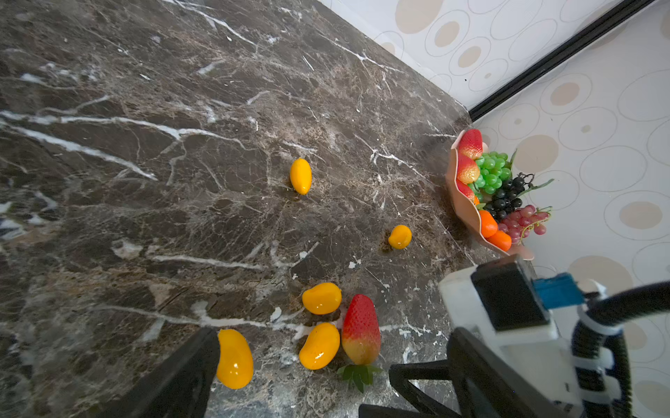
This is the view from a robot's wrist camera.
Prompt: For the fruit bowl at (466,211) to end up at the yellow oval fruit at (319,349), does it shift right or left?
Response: left

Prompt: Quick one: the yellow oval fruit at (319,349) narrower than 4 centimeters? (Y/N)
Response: Y

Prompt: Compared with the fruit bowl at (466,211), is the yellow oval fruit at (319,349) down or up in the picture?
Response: down

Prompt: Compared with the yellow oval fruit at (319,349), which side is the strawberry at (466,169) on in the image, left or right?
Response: right

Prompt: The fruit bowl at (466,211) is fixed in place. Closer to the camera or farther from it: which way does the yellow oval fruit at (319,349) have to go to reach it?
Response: farther

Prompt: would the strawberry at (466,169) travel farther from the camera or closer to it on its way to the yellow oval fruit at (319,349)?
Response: closer

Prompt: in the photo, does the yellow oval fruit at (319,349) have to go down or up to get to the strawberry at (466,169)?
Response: up

